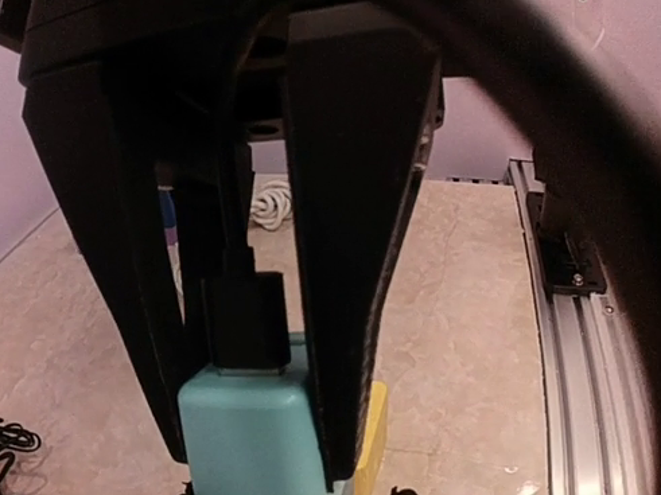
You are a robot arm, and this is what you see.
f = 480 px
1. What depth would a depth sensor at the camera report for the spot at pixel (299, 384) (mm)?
74 mm
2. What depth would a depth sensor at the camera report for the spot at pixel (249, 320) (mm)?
77 mm
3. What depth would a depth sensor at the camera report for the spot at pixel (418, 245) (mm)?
536 mm
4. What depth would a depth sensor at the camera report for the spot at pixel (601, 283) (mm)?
441 mm
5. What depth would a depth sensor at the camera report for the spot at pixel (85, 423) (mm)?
352 mm
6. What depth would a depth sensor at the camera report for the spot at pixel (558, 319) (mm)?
419 mm
